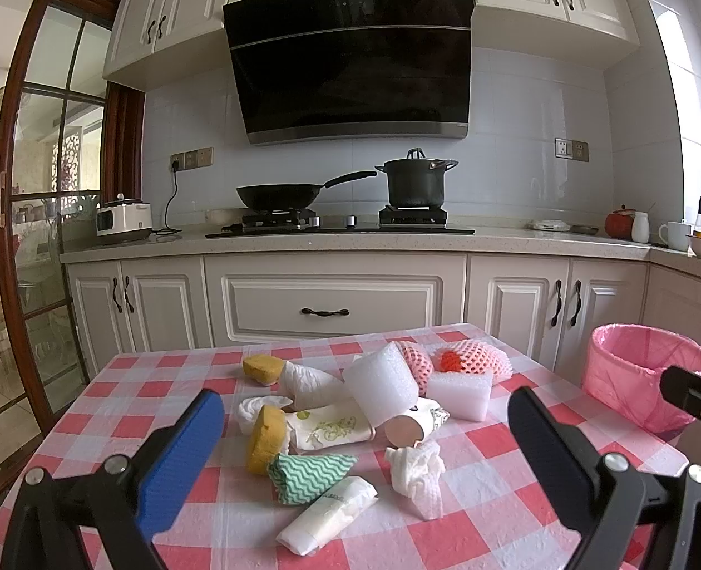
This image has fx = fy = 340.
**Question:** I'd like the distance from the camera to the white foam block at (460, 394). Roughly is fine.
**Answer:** 40 cm.

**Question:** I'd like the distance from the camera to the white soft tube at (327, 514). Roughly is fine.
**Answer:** 23 cm.

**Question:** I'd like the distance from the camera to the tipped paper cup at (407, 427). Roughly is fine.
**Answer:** 35 cm.

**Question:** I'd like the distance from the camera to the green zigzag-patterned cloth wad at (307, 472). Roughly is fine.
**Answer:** 27 cm.

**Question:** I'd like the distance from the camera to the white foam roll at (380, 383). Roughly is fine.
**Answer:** 33 cm.

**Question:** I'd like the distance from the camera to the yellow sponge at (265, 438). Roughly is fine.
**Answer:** 30 cm.

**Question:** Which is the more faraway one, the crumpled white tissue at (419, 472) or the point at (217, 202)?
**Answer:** The point at (217, 202).

